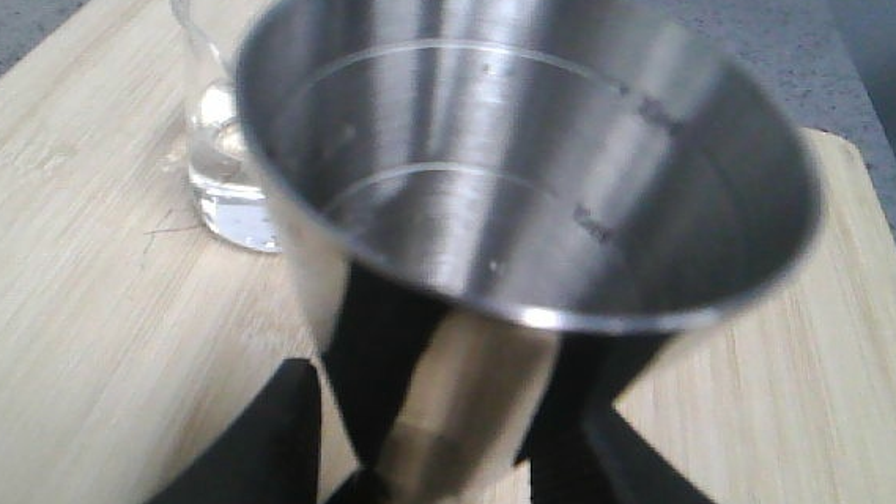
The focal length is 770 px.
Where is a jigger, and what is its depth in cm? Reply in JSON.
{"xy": [529, 185], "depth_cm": 11.2}
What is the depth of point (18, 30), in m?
0.277
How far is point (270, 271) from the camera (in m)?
0.198
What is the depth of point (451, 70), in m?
0.106
